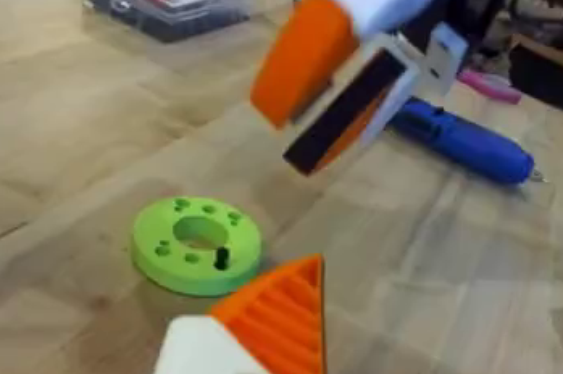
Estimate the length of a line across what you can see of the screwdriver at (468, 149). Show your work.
Physical span ≈ 4.2 cm
Endpoints: (462, 163), (479, 126)
Apparent span = √((479 - 462)² + (163 - 126)²) = 41 px
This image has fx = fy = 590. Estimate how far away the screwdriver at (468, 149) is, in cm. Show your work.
Depth = focal length · physical span / apparent span = 590 · 4.2 / 41 = 60.4 cm
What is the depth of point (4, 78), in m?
0.519
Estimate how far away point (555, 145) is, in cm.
77.7
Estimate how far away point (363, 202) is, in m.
0.531
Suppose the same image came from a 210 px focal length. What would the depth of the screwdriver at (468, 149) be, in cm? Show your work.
Depth = focal length · physical span / apparent span = 210 · 4.2 / 41 = 21.5 cm
